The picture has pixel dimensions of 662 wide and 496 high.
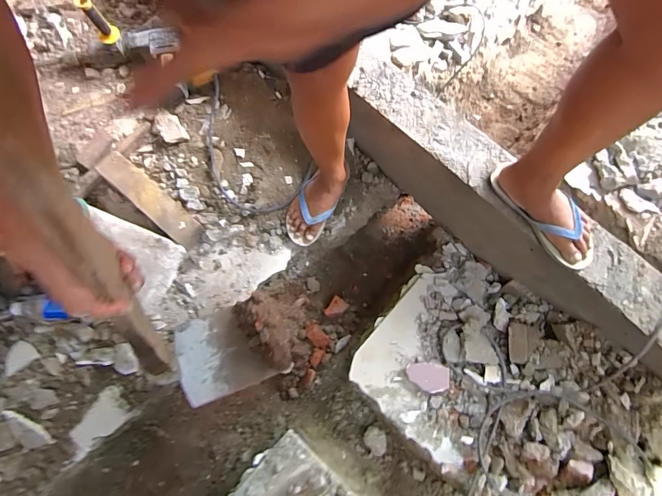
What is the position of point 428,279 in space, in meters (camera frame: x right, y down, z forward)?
(0.258, 0.084, 0.977)

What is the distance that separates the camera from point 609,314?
2.529ft

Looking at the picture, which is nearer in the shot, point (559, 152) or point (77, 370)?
point (559, 152)

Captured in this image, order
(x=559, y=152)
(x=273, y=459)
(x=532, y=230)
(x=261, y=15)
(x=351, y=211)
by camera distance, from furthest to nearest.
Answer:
(x=351, y=211) > (x=273, y=459) > (x=532, y=230) > (x=559, y=152) > (x=261, y=15)

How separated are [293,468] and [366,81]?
92.6cm

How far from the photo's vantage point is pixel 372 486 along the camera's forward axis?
0.946 m

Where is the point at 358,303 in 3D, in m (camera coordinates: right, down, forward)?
(0.082, 0.164, 1.089)

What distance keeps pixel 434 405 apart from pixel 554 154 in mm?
615

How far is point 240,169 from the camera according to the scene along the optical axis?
1.042 meters

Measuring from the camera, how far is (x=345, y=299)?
1089 mm

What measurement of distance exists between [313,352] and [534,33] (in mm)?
1502

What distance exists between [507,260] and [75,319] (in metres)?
1.074

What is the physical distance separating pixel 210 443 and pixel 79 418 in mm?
326

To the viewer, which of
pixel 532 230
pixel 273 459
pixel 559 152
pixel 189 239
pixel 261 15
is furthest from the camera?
pixel 189 239

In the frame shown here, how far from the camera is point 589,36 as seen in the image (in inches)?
59.37

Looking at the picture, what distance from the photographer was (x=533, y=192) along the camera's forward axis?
711 millimetres

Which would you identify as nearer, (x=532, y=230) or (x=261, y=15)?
(x=261, y=15)

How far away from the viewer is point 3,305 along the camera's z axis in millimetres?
890

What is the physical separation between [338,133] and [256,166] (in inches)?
14.05

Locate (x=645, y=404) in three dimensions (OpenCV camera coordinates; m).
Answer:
(0.669, 0.333, 0.786)

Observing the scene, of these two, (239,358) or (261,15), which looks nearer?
(261,15)

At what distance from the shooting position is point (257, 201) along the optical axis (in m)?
1.006

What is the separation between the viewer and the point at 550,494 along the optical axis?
827 mm
